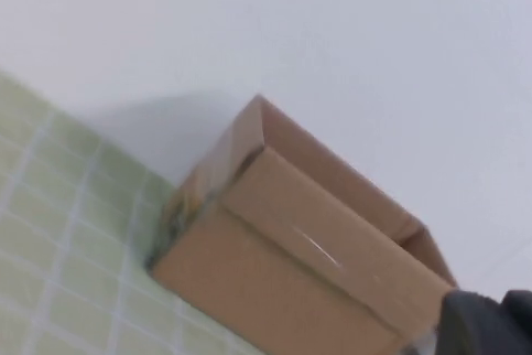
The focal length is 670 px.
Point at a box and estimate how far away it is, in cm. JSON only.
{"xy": [281, 244], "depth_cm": 47.0}
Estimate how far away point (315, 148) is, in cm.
55.0
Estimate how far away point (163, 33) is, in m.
0.56
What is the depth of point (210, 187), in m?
0.47
